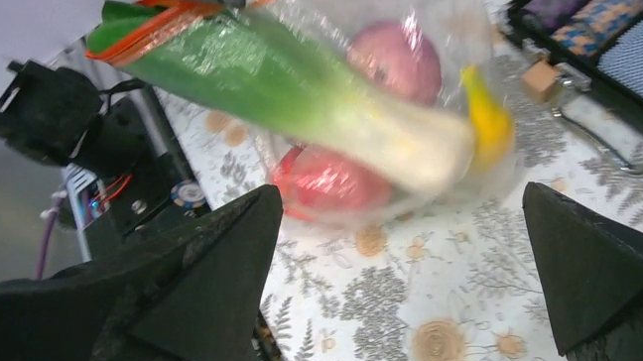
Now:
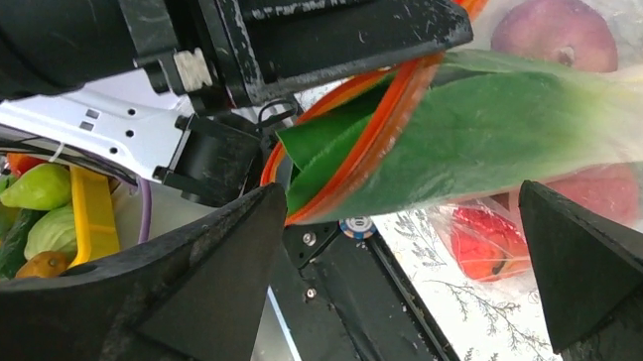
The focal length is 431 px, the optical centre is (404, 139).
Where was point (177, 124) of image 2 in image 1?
[9, 67]
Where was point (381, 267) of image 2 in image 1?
hidden
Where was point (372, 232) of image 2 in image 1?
[202, 203]
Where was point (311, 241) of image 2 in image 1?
[139, 209]
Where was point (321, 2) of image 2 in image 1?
out of view
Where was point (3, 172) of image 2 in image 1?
out of view
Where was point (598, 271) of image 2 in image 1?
on the gripper
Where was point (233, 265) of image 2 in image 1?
on the gripper
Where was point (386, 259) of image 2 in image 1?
hidden
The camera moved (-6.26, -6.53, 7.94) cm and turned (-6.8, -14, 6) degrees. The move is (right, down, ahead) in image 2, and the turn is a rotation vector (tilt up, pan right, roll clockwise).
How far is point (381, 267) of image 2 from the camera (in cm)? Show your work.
Match in image 1: hidden, so can't triangulate
Depth ≈ 40.3 cm
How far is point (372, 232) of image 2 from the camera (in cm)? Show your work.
Match in image 1: (202, 203)
Lens distortion: small
With the camera's turn undone = (202, 203) rotated by (6.8, 14, -6) degrees = (325, 162)
Shift in y = 162 - 232 = -70 px
Pixels from centre = 162 - 139 = 23 px
Depth = (focal length × move down - pixels from centre × move ahead) / shift = (431 × (-6.53) - 23 × 7.94) / (-70) = (-2814.43 - 182.62) / (-70) = -2997.05 / (-70) = 42.8 cm
